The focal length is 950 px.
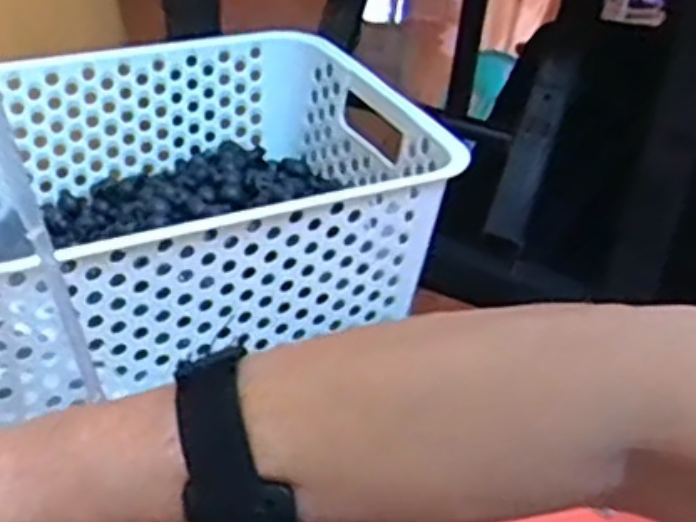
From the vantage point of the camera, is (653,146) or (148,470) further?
(653,146)

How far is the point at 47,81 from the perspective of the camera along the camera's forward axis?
567 mm

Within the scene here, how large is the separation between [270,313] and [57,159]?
0.626ft

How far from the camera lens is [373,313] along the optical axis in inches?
21.15

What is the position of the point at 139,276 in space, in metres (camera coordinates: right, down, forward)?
(-0.097, 0.007, 0.441)

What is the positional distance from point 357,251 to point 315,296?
0.108 ft

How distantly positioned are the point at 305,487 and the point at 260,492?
14 millimetres

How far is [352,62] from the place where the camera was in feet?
1.98

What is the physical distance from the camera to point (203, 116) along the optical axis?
632mm

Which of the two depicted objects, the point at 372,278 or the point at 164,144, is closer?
the point at 372,278

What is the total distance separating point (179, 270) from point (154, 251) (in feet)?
0.06

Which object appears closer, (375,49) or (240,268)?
(240,268)

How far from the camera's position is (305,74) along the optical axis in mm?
629

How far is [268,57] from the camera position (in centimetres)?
63.0

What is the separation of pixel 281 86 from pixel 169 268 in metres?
0.23

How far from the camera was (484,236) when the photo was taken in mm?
682

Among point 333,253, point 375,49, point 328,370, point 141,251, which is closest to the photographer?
point 328,370

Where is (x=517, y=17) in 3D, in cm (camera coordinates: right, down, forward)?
(35.9, -51.6, 207.9)

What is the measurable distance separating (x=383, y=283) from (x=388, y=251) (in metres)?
0.02

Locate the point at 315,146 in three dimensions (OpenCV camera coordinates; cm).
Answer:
(-2.2, -7.7, 64.9)

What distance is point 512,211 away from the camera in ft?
2.21

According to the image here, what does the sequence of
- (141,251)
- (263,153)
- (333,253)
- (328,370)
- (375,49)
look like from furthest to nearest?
1. (375,49)
2. (263,153)
3. (333,253)
4. (141,251)
5. (328,370)

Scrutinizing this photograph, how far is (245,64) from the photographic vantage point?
632mm
